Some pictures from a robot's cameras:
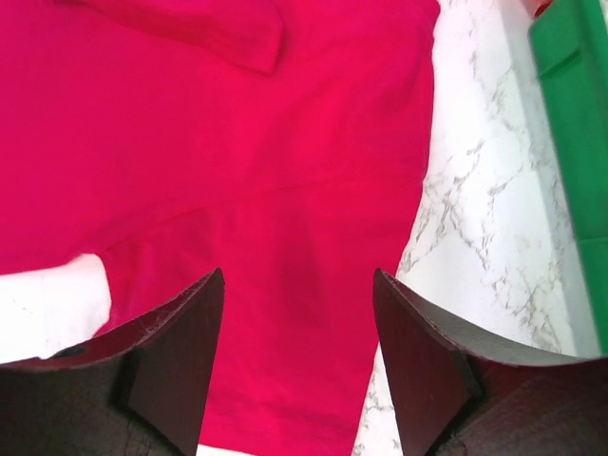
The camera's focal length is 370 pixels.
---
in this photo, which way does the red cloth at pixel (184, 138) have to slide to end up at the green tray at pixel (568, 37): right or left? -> right
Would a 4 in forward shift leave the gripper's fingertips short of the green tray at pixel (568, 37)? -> yes
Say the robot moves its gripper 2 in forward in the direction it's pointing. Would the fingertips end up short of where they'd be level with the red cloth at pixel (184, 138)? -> yes
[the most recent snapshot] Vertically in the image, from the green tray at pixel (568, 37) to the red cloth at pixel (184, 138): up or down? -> down
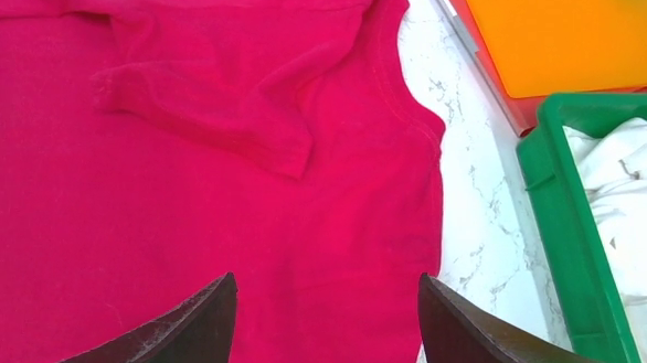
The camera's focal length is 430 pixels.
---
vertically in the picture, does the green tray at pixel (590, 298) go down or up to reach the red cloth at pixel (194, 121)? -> up
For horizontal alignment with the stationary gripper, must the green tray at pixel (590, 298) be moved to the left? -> yes
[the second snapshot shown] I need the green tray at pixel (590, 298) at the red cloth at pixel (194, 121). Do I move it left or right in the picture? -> left
